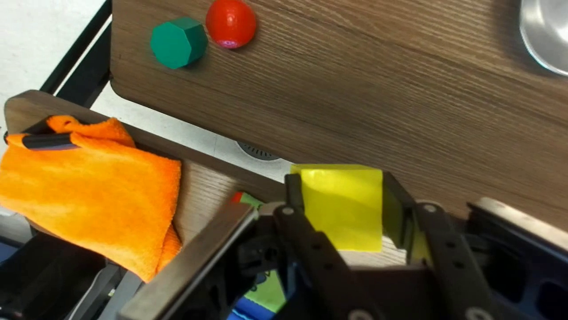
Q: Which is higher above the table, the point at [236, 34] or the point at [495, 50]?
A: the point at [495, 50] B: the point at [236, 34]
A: B: the point at [236, 34]
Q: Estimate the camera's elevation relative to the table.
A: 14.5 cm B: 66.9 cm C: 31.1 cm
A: C: 31.1 cm
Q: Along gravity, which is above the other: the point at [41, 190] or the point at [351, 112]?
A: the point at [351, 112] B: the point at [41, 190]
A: B: the point at [41, 190]
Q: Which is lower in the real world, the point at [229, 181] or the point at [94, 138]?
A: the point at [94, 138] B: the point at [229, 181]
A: B: the point at [229, 181]
